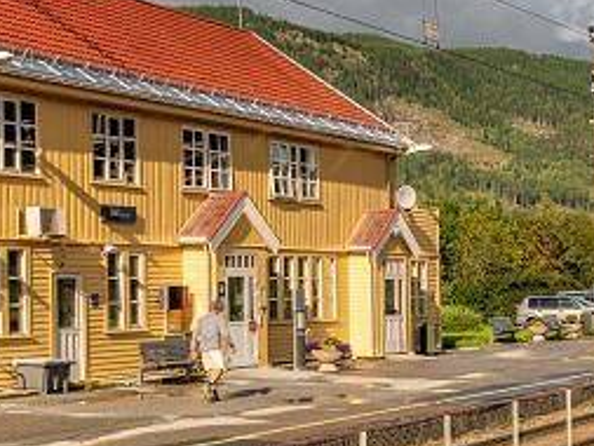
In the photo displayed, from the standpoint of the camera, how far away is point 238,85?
40411 mm

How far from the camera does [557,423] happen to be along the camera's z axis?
83.0 feet

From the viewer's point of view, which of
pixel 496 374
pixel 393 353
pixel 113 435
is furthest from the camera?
pixel 393 353

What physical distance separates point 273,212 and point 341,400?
1155 centimetres

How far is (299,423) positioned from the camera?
23.9 metres

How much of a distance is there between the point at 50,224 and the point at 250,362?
313 inches

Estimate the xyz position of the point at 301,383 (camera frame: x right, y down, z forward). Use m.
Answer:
(0.11, 3.16, 32.79)

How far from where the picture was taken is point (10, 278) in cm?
3072

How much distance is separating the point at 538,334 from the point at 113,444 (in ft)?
128

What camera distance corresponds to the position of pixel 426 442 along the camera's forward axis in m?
22.3

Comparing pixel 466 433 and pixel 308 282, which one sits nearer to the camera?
pixel 466 433

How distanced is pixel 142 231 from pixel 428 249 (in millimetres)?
14092

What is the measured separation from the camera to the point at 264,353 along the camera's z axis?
38.0 meters

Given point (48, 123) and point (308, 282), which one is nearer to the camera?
point (48, 123)

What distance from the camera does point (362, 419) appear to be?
24.5m

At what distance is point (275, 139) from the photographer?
4020 centimetres

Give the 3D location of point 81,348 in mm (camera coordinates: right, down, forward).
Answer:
(-4104, 2391, 32271)

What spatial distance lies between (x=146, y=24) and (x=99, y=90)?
26.5ft

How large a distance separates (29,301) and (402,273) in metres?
15.8

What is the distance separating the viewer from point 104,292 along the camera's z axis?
33100 millimetres

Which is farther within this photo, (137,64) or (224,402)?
(137,64)

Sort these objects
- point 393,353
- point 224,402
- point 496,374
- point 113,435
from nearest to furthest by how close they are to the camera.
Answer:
point 113,435 → point 224,402 → point 496,374 → point 393,353

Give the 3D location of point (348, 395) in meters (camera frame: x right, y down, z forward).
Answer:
(0.94, 3.08, 29.73)
